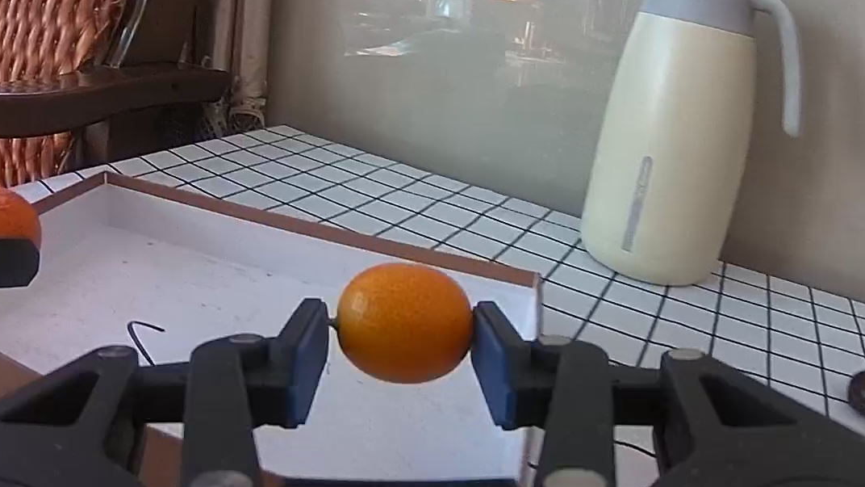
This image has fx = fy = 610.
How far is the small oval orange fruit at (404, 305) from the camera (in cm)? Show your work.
Real size ≈ 2.8 cm
Edge pixels: (404, 263), (404, 383)
Size in the image = 383 - 263 = 120 px
Depth = focal length * real size / size in the image = 610 * 2.8 / 120 = 14.2 cm
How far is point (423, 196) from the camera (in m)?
0.615
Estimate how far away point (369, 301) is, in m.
0.135
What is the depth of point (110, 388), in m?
0.075
